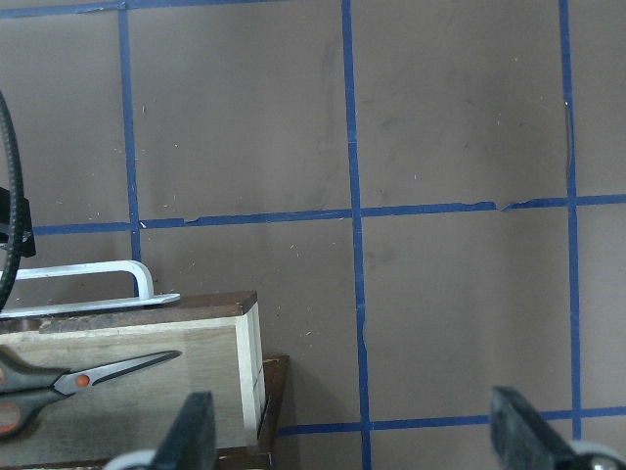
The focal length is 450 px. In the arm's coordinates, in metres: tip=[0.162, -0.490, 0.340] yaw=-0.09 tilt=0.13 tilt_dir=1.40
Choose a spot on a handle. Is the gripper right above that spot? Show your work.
Handle: pixel (21, 406)
Where the gripper would land: (326, 296)
Error right in the image ≈ -0.249 m
Error up in the image ≈ -0.068 m
Image right, in the arm's axes = (cos(yaw), sin(yaw)) = (cos(-0.09), sin(-0.09)) = (0.996, -0.090)
Image up, in the arm's axes = (-sin(yaw), cos(yaw)) = (0.090, 0.996)
Move = error right × image right + error up × image up = -0.249 × (0.996, -0.090) + (-0.068) × (0.090, 0.996) = (-0.254, -0.045) m
Goal = tip + move = (0.162, -0.490) + (-0.254, -0.045) = (-0.092, -0.535) m
Length of the move = √((-0.254)² + (-0.045)²) = 0.258 m
Lined up (within 0.02 m)? 0.258 ≥ 0.02, so no
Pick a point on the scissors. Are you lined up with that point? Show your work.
Scissors: pixel (29, 389)
Where the gripper would land: (326, 296)
Error right in the image ≈ -0.243 m
Error up in the image ≈ -0.054 m
Image right, in the arm's axes = (cos(yaw), sin(yaw)) = (cos(-0.09), sin(-0.09)) = (0.996, -0.090)
Image up, in the arm's axes = (-sin(yaw), cos(yaw)) = (0.090, 0.996)
Move = error right × image right + error up × image up = -0.243 × (0.996, -0.090) + (-0.054) × (0.090, 0.996) = (-0.247, -0.032) m
Goal = tip + move = (0.162, -0.490) + (-0.247, -0.032) = (-0.085, -0.522) m
Length of the move = √((-0.247)² + (-0.032)²) = 0.249 m
Lined up (within 0.02 m)? 0.249 ≥ 0.02, so no
